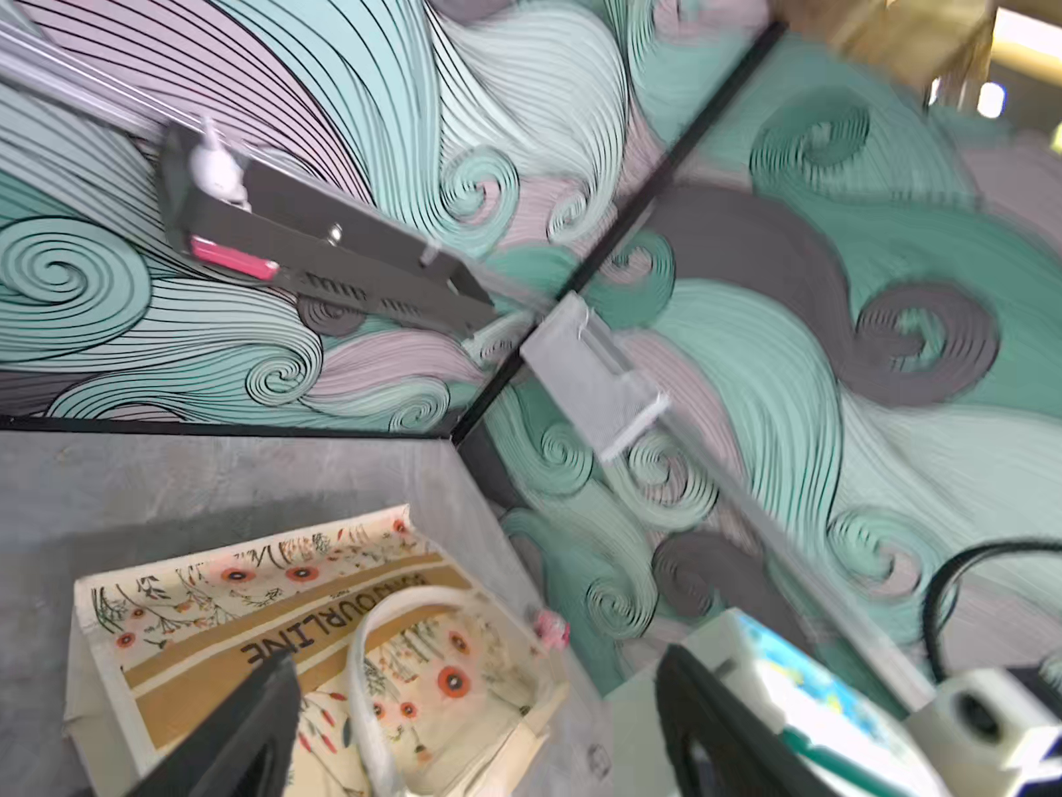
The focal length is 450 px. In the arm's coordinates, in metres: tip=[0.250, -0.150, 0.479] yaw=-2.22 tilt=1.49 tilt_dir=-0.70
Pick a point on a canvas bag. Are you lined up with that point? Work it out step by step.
Canvas bag: pixel (178, 623)
Where the gripper would land if lowered vertically: below the picture
Gap right in the picture ~ -0.067 m
Gap up in the picture ~ 0.166 m
Picture right, in the arm's axes = (cos(yaw), sin(yaw)) = (cos(-2.22), sin(-2.22)) = (-0.605, -0.797)
Picture up, in the arm's axes = (-sin(yaw), cos(yaw)) = (0.797, -0.605)
Move = gap right * picture right + gap up * picture up = -0.067 * (-0.605, -0.797) + 0.166 * (0.797, -0.605) = (0.173, -0.047) m
New position = tip + move = (0.250, -0.150) + (0.173, -0.047) = (0.423, -0.197) m
Length of the move = sqrt(0.173**2 + (-0.047)**2) = 0.179 m
Lined up (within 0.02 m)? 0.179 >= 0.02, so no
